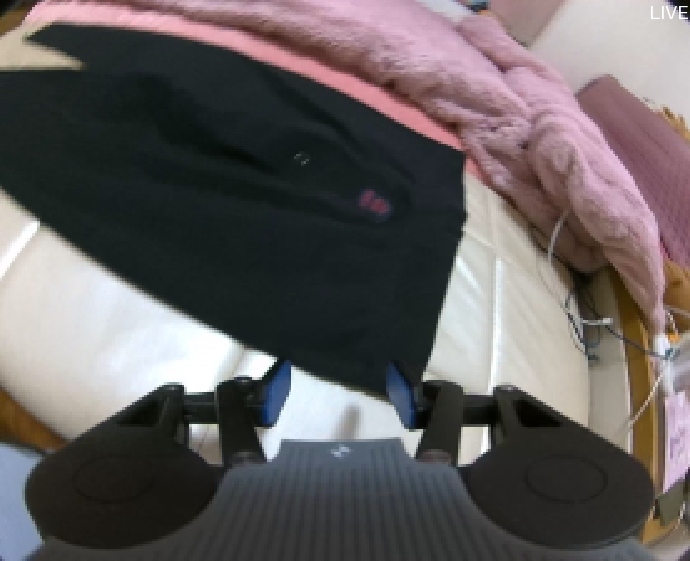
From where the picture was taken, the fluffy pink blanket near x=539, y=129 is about 363 millimetres away.
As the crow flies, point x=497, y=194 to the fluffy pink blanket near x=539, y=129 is 130 millimetres.
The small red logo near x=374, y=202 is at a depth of 280 millimetres.
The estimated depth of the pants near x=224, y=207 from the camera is 223 millimetres.
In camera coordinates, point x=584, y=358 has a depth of 378 millimetres.
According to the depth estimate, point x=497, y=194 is 454 millimetres from the camera.
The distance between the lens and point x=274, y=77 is 304 millimetres.
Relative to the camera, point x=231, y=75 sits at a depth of 278 millimetres.
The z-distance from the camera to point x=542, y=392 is 301 millimetres.
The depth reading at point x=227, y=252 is 211 millimetres.
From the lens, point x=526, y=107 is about 405 millimetres away.
